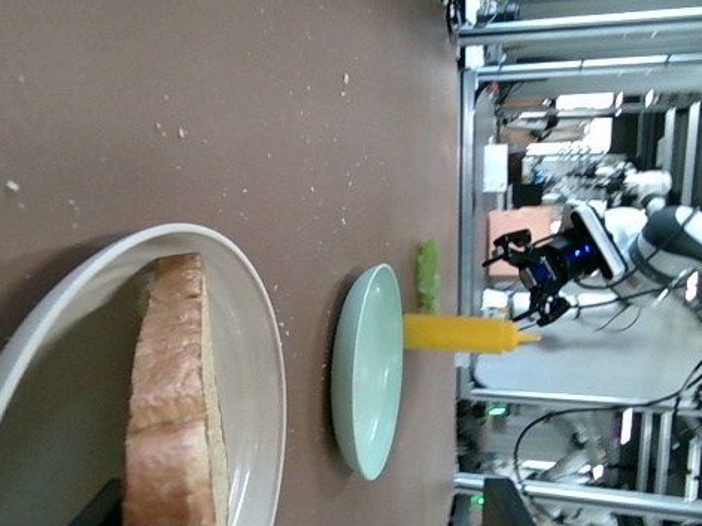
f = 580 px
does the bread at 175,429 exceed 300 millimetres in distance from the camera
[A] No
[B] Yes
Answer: [A] No
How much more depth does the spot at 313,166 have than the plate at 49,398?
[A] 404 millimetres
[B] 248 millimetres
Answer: [B] 248 millimetres
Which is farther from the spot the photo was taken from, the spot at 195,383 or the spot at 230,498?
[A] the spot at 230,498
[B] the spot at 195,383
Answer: [A] the spot at 230,498
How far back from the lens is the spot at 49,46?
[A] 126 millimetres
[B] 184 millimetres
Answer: [B] 184 millimetres
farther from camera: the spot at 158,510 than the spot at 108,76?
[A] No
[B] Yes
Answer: [A] No
